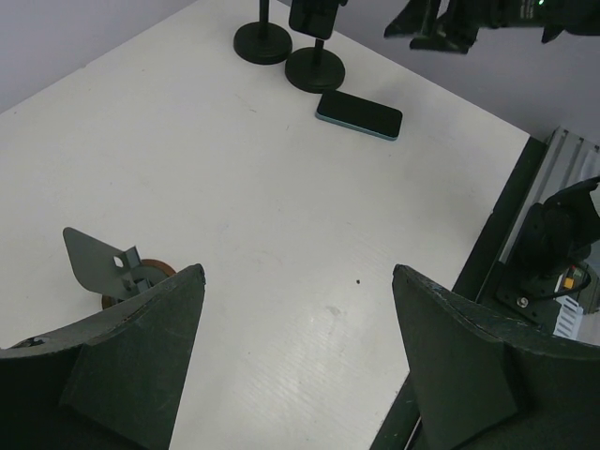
- When you look at this picture and think about how far things are from the camera, which would you say is nearer, the spot at <147, 360> or the bare grey plate at pixel <95, 258>?
- The spot at <147, 360> is in front.
- From the bare grey plate at pixel <95, 258>, how far is the spot at <447, 421>? Answer in centimetres.
- Estimated: 34.4 centimeters.
- the camera and the spot at <442, 23> more than 90 centimeters apart? (Y/N)
- N
